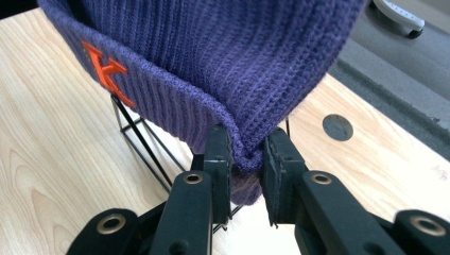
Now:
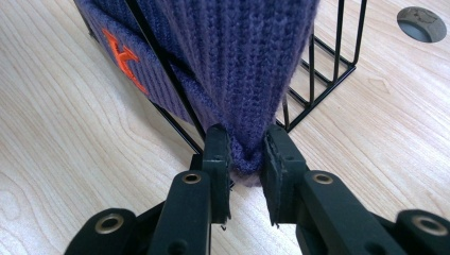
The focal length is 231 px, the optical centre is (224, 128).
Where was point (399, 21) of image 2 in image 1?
[324, 124]
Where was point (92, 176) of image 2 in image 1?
hidden
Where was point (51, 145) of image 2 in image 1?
[93, 209]
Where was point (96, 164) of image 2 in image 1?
hidden
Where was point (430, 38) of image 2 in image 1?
[342, 138]
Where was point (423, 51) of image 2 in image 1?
[337, 147]
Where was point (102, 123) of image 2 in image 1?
[126, 195]
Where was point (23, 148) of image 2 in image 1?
[76, 211]
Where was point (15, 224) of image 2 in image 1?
out of view
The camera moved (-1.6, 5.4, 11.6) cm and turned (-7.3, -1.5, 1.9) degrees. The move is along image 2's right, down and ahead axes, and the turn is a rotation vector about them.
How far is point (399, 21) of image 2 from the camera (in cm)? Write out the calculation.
Match in image 1: (324, 124)
Lens distortion: small
Corrected for the turn = (324, 124) rotated by (7.3, 1.5, -1.9) degrees = (332, 91)
Disparity in y = 91 - 21 = 70 px
Pixels from centre = 91 - 128 = -37 px
Depth = (focal length × move down - pixels from centre × move ahead) / disparity = (231 × 5.4 - (-37) × 11.6) / 70 = (1247.4 - (-429.2)) / 70 = 1676.6 / 70 = 24.0 cm
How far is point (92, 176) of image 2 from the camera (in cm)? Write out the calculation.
Match in image 1: hidden, so can't triangulate
Depth by eye ≈ 16.6 cm
